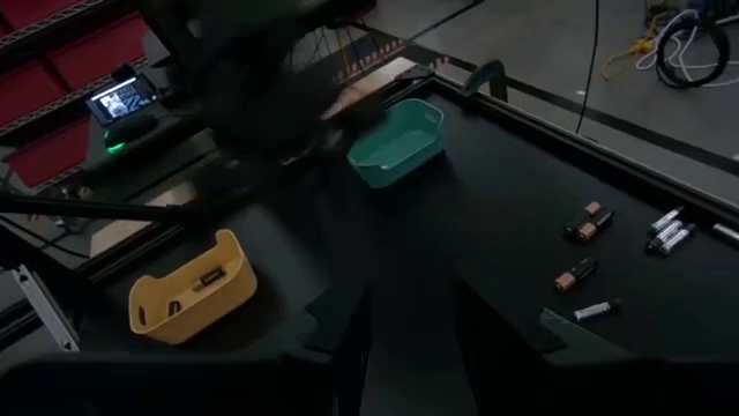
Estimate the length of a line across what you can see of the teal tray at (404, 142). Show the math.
True size ~ 16.0 cm
Opposite edges: (355, 169), (442, 112)
Size in pixels = sqrt((442 - 355)**2 + (169 - 112)**2) = 104 px
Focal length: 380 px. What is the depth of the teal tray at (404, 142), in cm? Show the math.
Depth = focal length * true size / size in pixels = 380 * 16.0 / 104 = 58.5 cm
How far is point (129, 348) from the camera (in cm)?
50.5
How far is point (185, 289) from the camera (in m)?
0.530
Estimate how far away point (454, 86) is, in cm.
68.1
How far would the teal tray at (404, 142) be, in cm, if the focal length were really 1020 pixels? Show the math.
Depth = focal length * true size / size in pixels = 1020 * 16.0 / 104 = 156.9 cm
